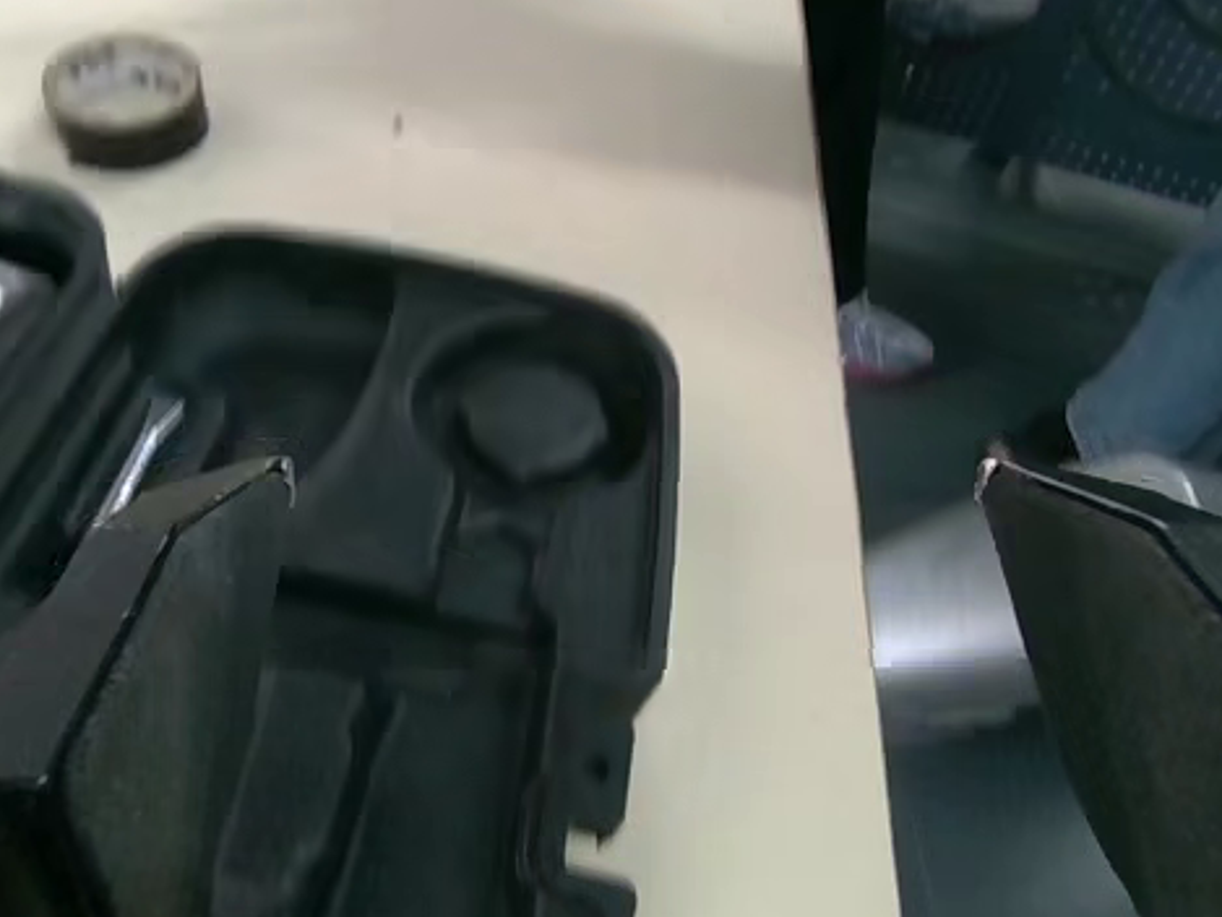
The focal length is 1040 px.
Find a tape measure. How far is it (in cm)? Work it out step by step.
Pixel: (126, 89)
Opposite edges: (51, 114), (203, 86)
Size in pixels = √((203 - 51)² + (114 - 86)²) = 155 px
Actual size ≈ 4.6 cm
Depth = focal length × actual size / size in pixels = 1040 × 4.6 / 155 = 30.9 cm
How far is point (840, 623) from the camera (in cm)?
24.0
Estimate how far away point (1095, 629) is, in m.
0.085
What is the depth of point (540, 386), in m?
0.252
